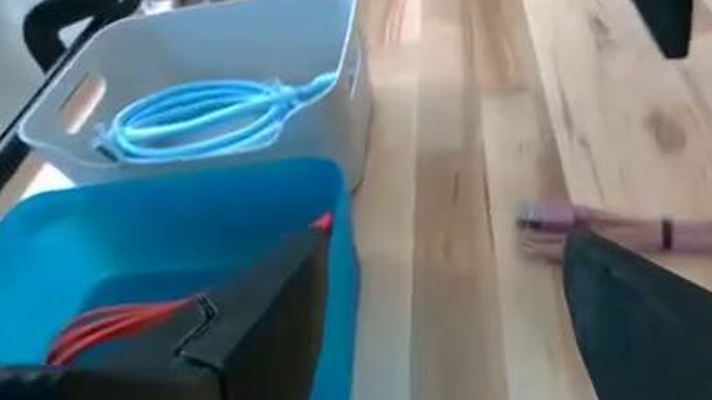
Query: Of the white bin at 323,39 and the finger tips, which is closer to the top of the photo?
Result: the white bin at 323,39
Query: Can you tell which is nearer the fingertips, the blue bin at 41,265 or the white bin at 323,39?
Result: the blue bin
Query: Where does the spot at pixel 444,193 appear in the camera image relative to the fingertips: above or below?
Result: above
